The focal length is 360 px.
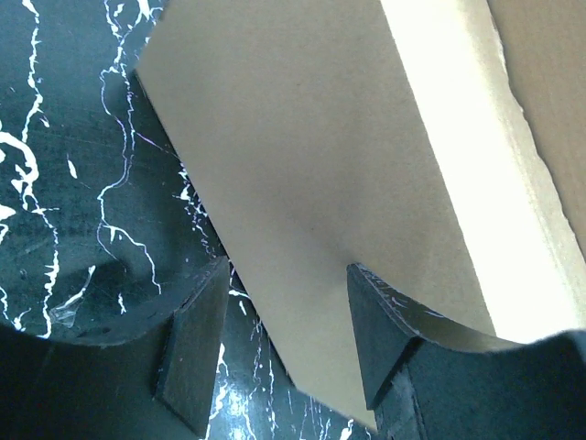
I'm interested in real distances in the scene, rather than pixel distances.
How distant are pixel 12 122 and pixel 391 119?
0.20 m

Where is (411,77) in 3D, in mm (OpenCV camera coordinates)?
(33, -41, 100)

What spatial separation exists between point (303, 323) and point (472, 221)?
0.434 feet

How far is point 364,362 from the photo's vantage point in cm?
11.8

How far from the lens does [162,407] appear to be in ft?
0.26

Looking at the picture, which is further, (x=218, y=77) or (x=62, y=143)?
(x=62, y=143)

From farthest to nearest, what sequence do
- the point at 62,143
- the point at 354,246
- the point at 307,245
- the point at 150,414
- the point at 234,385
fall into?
the point at 234,385, the point at 62,143, the point at 307,245, the point at 354,246, the point at 150,414

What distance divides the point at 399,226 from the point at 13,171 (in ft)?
0.64

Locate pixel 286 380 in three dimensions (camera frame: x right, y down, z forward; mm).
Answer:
(-6, 122, 277)

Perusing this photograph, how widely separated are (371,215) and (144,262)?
0.495 feet

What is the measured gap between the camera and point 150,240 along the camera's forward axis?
0.734 feet

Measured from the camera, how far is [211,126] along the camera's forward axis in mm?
190

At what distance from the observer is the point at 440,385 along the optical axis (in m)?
0.07

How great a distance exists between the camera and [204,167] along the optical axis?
219 mm

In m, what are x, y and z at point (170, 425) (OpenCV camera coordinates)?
(-0.029, 0.048, 0.084)

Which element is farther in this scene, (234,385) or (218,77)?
(234,385)

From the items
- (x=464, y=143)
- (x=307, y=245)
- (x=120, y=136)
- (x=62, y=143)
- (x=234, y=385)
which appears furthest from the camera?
(x=234, y=385)

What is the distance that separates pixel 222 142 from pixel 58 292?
0.391 feet

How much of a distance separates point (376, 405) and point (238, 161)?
0.13 m

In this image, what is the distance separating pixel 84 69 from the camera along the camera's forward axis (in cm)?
21.1

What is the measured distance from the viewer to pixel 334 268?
0.17 metres

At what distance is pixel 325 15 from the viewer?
0.11 m
